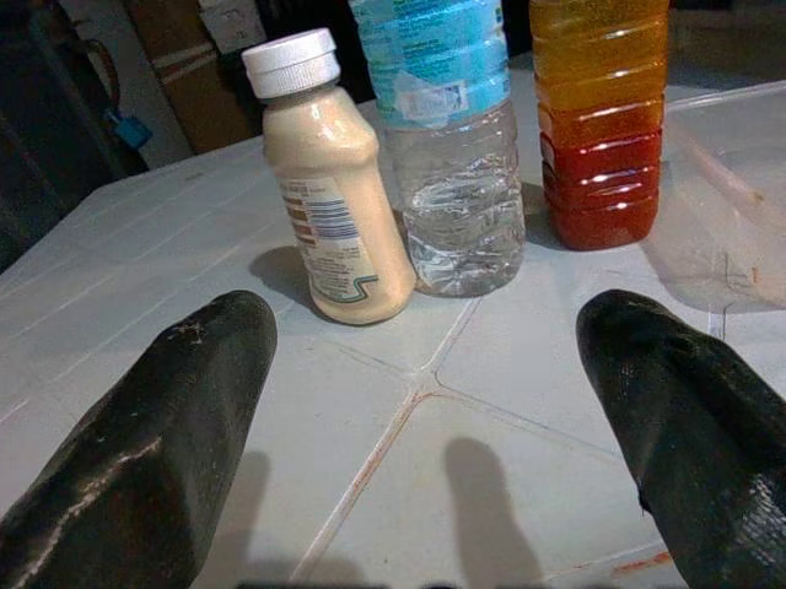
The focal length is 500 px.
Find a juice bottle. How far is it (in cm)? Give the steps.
Location: (598, 48)
Opposite edges: (540, 125), (661, 125)
Span in the image = 661 - 540 = 121 px
Physical span ~ 5.6 cm
Depth = focal length * physical span / span in the image = 500 * 5.6 / 121 = 23.1 cm
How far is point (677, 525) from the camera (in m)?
0.071
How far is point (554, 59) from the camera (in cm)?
22.8
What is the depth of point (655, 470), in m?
0.075
